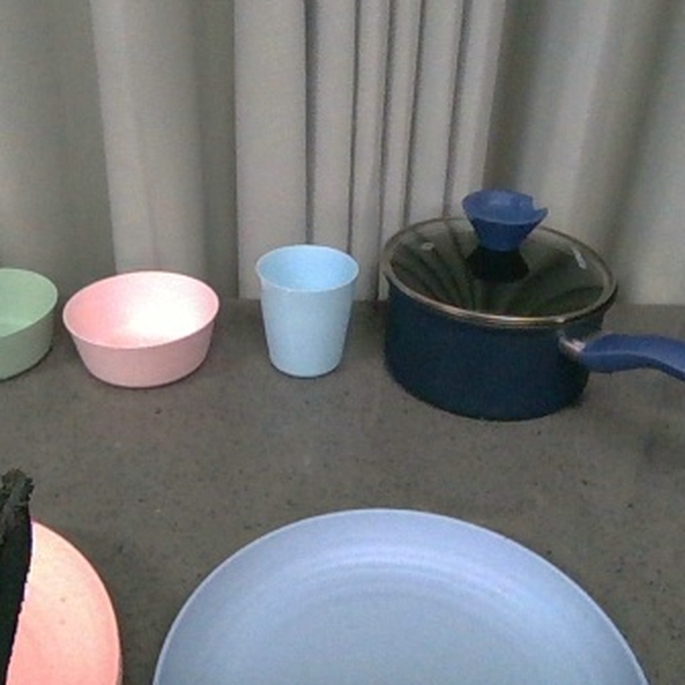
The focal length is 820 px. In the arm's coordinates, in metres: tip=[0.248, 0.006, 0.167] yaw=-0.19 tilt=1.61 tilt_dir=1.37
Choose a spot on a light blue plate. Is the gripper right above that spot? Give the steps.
Light blue plate: at (372, 657)
Going straight down, the gripper lands: below the image
Gap right in the image ~ 0.024 m
Gap up in the image ~ 0.199 m
Image right, in the arm's axes = (cos(yaw), sin(yaw)) = (cos(-0.19), sin(-0.19)) = (0.982, -0.189)
Image up, in the arm's axes = (-sin(yaw), cos(yaw)) = (0.189, 0.982)
Move = gap right * image right + gap up * image up = 0.024 * (0.982, -0.189) + 0.199 * (0.189, 0.982) = (0.061, 0.191) m
Target = tip + move = (0.248, 0.006) + (0.061, 0.191) = (0.309, 0.197) m
Length of the move = sqrt(0.061**2 + 0.191**2) = 0.201 m
Lined up (within 0.02 m)? 0.201 >= 0.02, so no
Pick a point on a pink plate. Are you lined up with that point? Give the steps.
Pink plate: at (64, 675)
Going straight down, the gripper lands: below the image
Gap right in the image ~ -0.120 m
Gap up in the image ~ 0.177 m
Image right, in the arm's axes = (cos(yaw), sin(yaw)) = (cos(-0.19), sin(-0.19)) = (0.982, -0.189)
Image up, in the arm's axes = (-sin(yaw), cos(yaw)) = (0.189, 0.982)
Move = gap right * image right + gap up * image up = -0.120 * (0.982, -0.189) + 0.177 * (0.189, 0.982) = (-0.084, 0.196) m
Target = tip + move = (0.248, 0.006) + (-0.084, 0.196) = (0.164, 0.202) m
Length of the move = sqrt((-0.084)**2 + 0.196**2) = 0.213 m
Lined up (within 0.02 m)? 0.213 >= 0.02, so no
